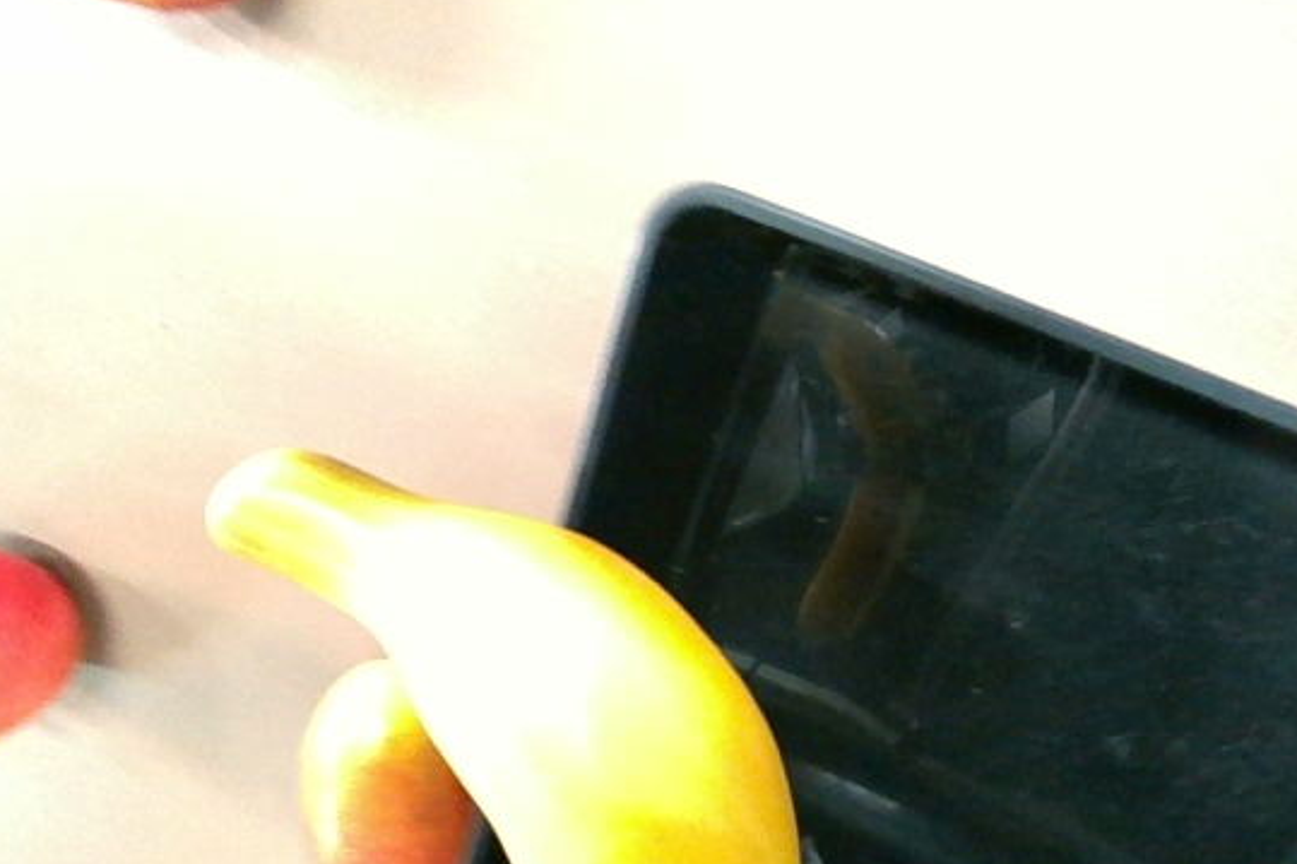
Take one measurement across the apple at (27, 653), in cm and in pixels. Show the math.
Real span ≈ 6.2 cm
Endpoints: (27, 557), (27, 720)
Span in the image = 720 - 557 = 163 px
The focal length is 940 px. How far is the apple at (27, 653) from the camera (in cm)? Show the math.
Distance = focal length × real span / span in the image = 940 × 6.2 / 163 = 35.8 cm
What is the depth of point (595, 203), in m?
0.276
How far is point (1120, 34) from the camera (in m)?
0.233
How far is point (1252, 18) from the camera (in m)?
0.225
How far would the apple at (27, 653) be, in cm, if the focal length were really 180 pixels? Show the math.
Distance = focal length × real span / span in the image = 180 × 6.2 / 163 = 6.8 cm
